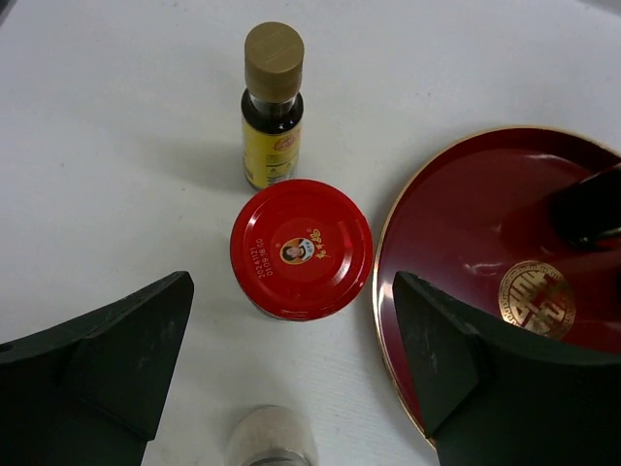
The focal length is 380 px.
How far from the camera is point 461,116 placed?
1.153 feet

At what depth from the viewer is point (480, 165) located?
34.0cm

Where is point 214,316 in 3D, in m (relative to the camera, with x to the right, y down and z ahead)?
(-0.068, 0.060, 0.291)

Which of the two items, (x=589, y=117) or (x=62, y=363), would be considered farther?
(x=589, y=117)

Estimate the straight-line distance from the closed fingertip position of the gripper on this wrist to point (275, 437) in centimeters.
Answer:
13.5

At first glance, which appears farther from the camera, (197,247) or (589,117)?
(589,117)

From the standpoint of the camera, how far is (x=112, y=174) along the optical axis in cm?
30.6

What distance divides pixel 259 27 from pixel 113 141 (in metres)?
0.195

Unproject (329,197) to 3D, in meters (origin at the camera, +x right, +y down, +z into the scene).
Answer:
(0.012, -0.019, 0.179)

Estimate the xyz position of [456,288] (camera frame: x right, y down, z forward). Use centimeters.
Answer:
(12.7, 4.2, 31.2)

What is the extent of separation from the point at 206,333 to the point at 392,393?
0.152 m

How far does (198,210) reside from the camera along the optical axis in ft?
1.007

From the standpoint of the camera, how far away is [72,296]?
283mm

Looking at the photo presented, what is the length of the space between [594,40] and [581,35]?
0.56 inches

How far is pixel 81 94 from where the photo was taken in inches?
12.50

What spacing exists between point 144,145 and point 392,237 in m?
0.220

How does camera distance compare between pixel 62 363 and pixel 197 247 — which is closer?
pixel 62 363

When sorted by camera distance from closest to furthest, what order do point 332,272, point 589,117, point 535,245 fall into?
point 332,272 < point 535,245 < point 589,117

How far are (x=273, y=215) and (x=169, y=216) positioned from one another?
160mm

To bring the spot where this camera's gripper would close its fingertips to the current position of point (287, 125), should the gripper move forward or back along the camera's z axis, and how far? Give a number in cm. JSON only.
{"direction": "forward", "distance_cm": 6.8}

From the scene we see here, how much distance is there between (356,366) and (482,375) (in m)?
0.231

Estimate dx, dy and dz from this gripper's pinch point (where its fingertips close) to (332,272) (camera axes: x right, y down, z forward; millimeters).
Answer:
(18, -1, 22)

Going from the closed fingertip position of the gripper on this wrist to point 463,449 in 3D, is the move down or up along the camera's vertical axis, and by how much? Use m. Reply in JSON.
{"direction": "down", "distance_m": 0.032}

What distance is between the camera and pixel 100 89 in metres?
0.320

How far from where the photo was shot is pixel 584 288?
0.324 meters

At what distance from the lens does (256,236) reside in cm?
17.2

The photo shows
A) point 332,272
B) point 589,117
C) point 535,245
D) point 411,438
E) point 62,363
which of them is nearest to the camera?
point 62,363
